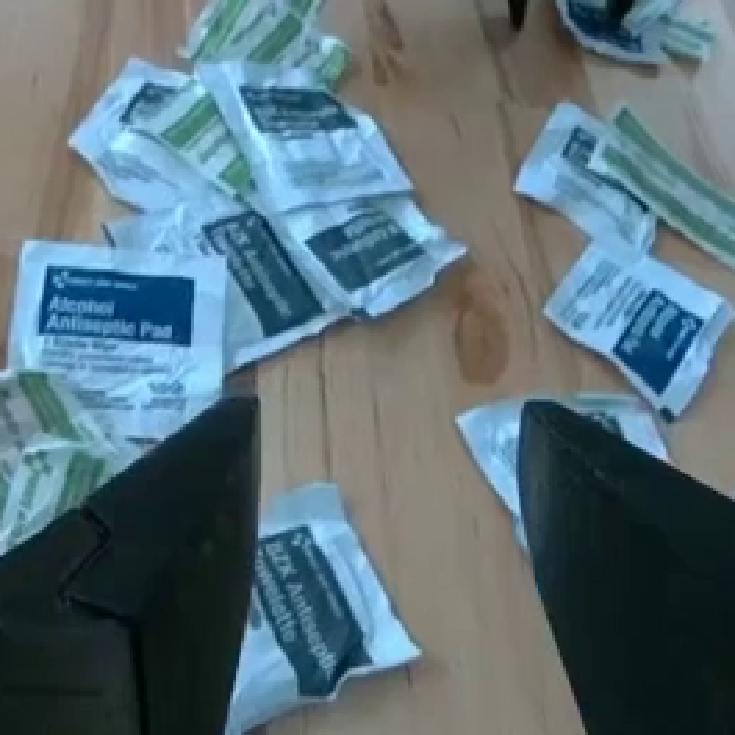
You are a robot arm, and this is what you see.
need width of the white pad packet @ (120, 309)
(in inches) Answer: 2.0 inches
